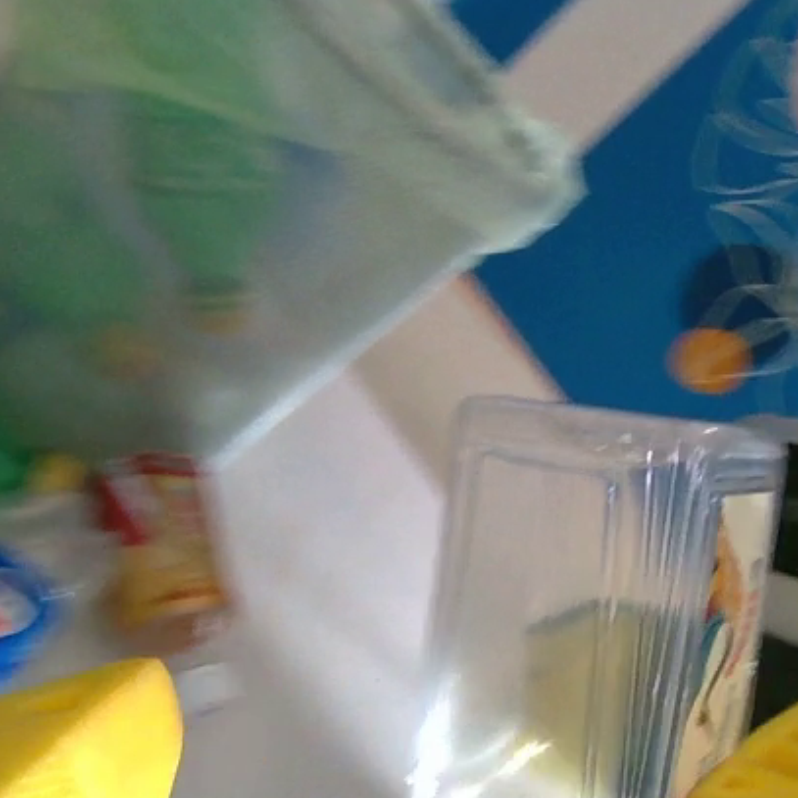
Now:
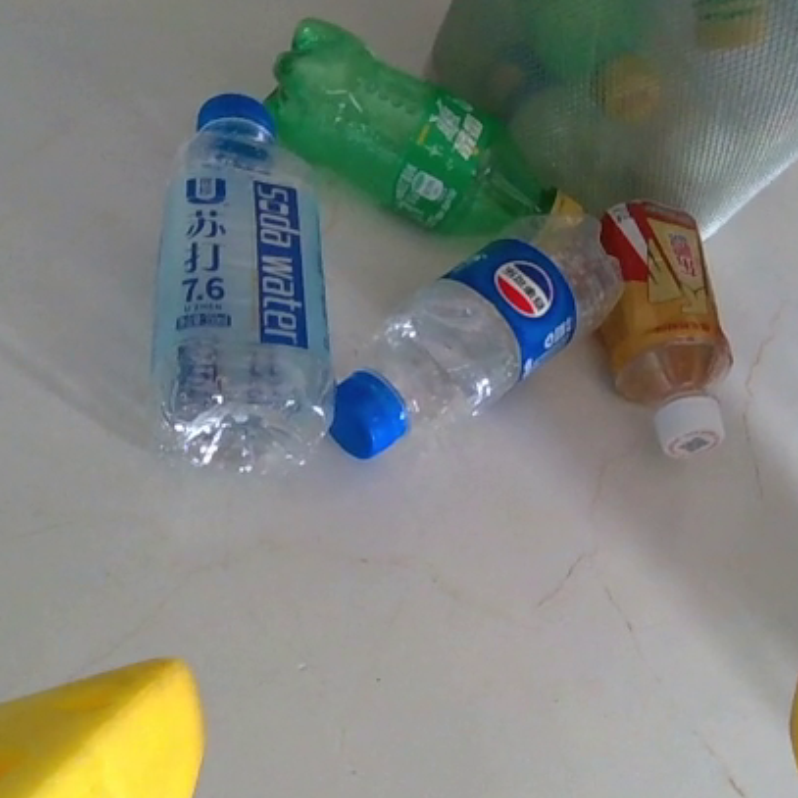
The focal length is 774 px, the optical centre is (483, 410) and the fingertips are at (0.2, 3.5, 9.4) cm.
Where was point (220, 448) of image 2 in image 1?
out of view
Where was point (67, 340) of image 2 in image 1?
out of view
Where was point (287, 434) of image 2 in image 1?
out of view
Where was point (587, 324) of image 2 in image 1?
[80, 597]
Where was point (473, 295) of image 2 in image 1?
out of view
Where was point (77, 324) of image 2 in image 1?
out of view
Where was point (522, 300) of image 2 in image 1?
out of view
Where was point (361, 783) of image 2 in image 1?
out of view
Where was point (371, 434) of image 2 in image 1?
out of view
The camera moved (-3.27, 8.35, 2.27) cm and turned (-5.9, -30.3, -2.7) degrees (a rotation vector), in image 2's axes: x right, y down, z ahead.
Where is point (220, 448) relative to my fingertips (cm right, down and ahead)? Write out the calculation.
In image 1: out of view, so can't triangulate
Depth ≈ 26.0 cm
Right of the camera = (x − centre x) × depth / focal length = (220 − 483) × 26.0 / 774 = -8.8 cm
Down from the camera = (y − centre y) × depth / focal length = (448 − 410) × 26.0 / 774 = 1.3 cm
From the fingertips = (right, down, depth) − fingertips = (-8.8, 1.3, 26.0) − (0.2, 3.5, 9.4) = (-9.0, -2.2, 16.6) cm
Between the fingers? no
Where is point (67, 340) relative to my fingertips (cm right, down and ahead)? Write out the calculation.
In image 1: out of view, so can't triangulate
Depth ≈ 27.5 cm
Right of the camera = (x − centre x) × depth / focal length = (67 − 483) × 27.5 / 774 = -14.8 cm
Down from the camera = (y − centre y) × depth / focal length = (340 − 410) × 27.5 / 774 = -2.5 cm
From the fingertips = (right, down, depth) − fingertips = (-14.8, -2.5, 27.5) − (0.2, 3.5, 9.4) = (-15.0, -6.0, 18.1) cm
Between the fingers? no
